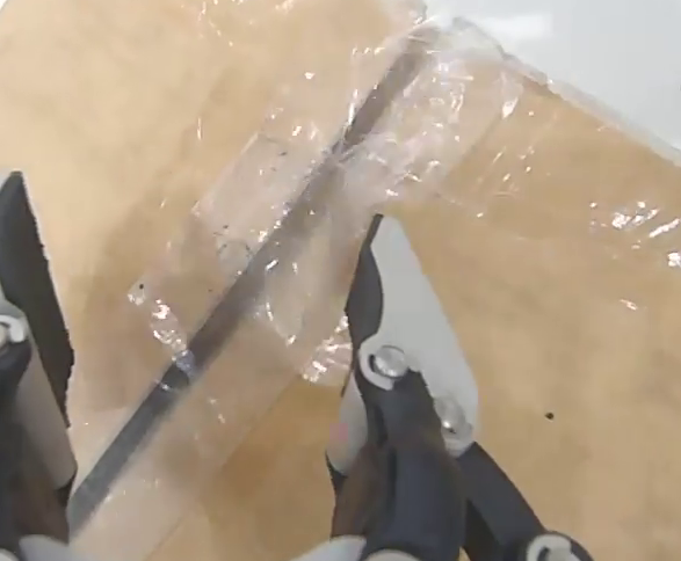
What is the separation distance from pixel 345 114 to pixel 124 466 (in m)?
0.108

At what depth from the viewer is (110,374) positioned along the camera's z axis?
144 mm

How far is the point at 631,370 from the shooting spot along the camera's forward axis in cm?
13.3

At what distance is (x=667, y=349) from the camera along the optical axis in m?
0.132

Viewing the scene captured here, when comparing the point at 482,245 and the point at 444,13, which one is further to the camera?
the point at 444,13

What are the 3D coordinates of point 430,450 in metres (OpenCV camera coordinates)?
(0.012, 0.024, 0.086)

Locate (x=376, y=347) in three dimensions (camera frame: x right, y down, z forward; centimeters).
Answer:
(0.6, 1.1, 10.0)

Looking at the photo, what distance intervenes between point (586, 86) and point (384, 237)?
23.1 centimetres

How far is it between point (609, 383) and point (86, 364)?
12.5cm

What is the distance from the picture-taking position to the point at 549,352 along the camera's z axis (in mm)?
135

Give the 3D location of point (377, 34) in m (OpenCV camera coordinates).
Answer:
(0.010, -0.062, 0.140)

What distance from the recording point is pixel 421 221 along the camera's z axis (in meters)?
0.137

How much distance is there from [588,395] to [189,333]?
0.091 meters

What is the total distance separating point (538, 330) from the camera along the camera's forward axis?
0.135 meters

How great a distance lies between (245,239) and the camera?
0.141 metres

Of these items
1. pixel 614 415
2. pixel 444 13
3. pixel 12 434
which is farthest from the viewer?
pixel 444 13

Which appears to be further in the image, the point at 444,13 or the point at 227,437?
the point at 444,13

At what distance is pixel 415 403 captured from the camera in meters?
0.093

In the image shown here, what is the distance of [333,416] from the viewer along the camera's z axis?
139 millimetres

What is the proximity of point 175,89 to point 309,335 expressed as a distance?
7.7 cm

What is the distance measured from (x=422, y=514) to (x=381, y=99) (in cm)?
9.6

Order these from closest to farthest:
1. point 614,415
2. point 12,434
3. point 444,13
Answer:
point 12,434, point 614,415, point 444,13

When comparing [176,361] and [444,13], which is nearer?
[176,361]
